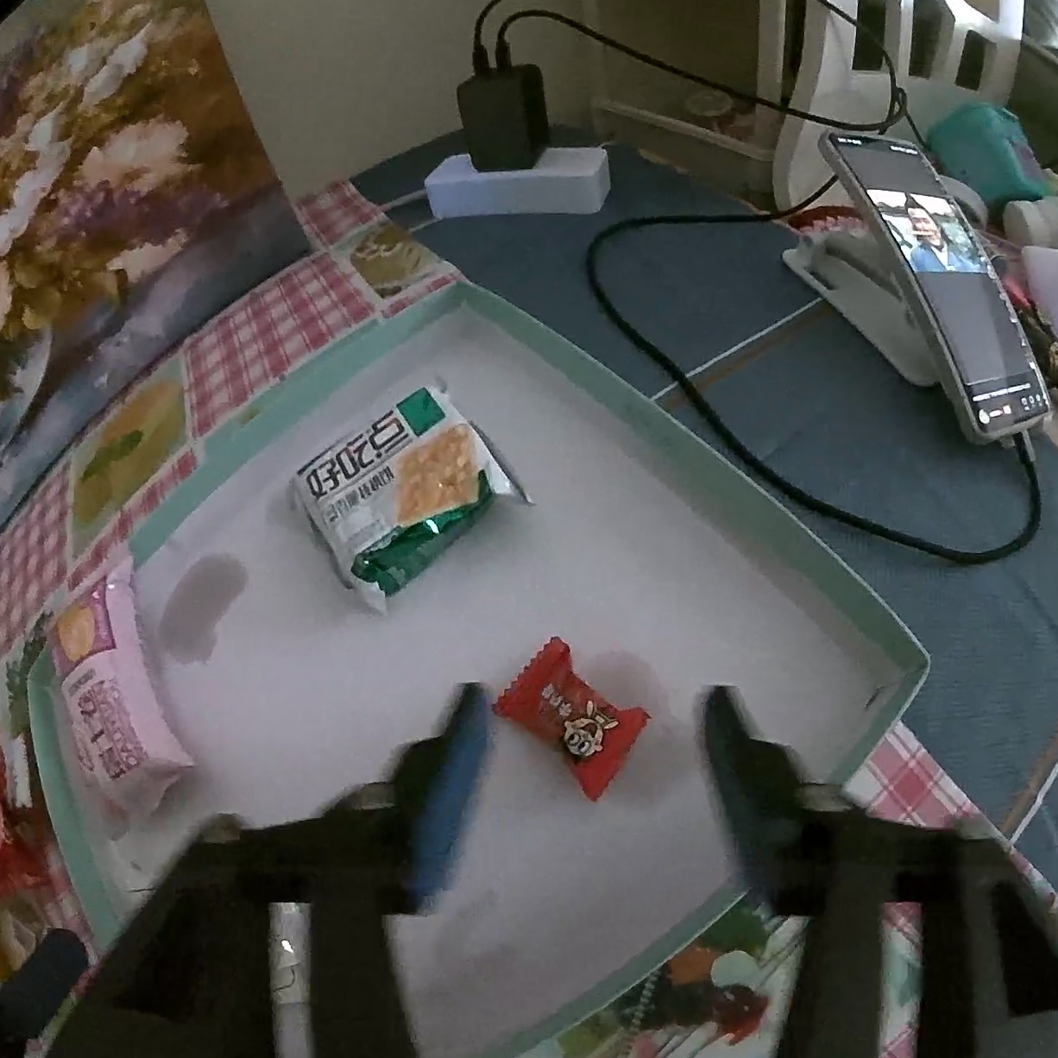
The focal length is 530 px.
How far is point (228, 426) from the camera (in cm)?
22.5
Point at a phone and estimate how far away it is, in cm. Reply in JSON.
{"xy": [942, 273], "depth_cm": 17.4}
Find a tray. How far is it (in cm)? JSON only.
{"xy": [678, 581], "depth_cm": 17.0}
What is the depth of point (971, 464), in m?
0.185
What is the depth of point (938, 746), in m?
0.141
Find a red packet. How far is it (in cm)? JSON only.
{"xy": [549, 702], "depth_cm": 14.6}
